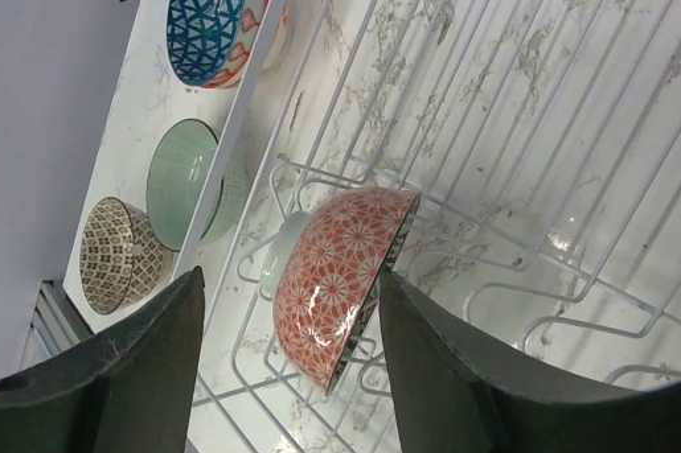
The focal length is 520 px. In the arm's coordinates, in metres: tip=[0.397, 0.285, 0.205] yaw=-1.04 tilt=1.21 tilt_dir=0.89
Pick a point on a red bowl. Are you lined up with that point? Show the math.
Red bowl: pixel (345, 284)
Going straight down, the gripper lands at: (529, 296)
Gap right in the picture ≈ -0.033 m
Gap up in the picture ≈ 0.004 m
Picture right, in the arm's axes = (cos(yaw), sin(yaw)) = (cos(-1.04), sin(-1.04)) = (0.506, -0.862)
Picture up, in the arm's axes = (-sin(yaw), cos(yaw)) = (0.862, 0.506)
Move = gap right * picture right + gap up * picture up = -0.033 * (0.506, -0.862) + 0.004 * (0.862, 0.506) = (-0.013, 0.030) m
Goal = tip + move = (0.397, 0.285) + (-0.013, 0.030) = (0.384, 0.315) m
Length of the move = sqrt((-0.013)^2 + 0.030^2) = 0.033 m
Lined up (within 0.02 m)? 0.033 >= 0.02, so no
